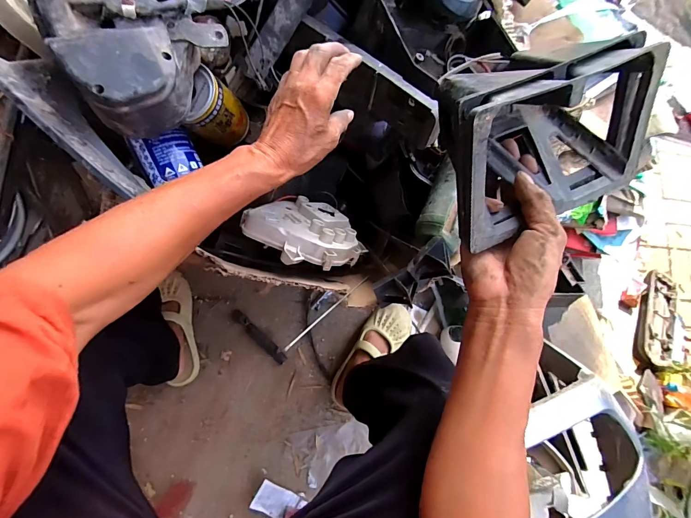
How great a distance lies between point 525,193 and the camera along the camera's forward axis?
279 millimetres

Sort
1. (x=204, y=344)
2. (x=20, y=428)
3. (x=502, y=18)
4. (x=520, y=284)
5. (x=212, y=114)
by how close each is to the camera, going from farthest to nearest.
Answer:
(x=204, y=344) > (x=502, y=18) > (x=212, y=114) > (x=520, y=284) > (x=20, y=428)

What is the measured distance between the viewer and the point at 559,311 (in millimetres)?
1034

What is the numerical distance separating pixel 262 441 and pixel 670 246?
157.3cm

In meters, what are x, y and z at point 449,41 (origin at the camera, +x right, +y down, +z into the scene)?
(0.155, -0.326, 0.530)

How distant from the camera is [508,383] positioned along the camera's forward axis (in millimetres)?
268

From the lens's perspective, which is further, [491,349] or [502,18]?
[502,18]

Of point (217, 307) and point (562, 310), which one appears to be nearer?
point (217, 307)

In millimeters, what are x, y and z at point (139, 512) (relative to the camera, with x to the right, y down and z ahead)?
(-219, 271, 378)

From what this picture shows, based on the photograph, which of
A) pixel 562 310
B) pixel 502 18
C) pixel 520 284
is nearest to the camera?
pixel 520 284

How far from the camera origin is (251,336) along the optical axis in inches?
30.45

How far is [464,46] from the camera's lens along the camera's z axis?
53.2 cm

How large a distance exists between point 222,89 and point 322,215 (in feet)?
0.618

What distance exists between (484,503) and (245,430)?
612 mm

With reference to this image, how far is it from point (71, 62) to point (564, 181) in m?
0.420

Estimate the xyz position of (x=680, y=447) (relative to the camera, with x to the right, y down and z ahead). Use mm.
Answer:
(1011, 569, 1069)

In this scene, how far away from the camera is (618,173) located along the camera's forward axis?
0.307 meters

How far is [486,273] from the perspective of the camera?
280mm

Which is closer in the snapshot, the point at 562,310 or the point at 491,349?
the point at 491,349

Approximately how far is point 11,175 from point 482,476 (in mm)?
997

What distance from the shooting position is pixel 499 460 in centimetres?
26.2

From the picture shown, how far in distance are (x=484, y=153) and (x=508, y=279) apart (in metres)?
0.099

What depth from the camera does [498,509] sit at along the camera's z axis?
0.260 meters
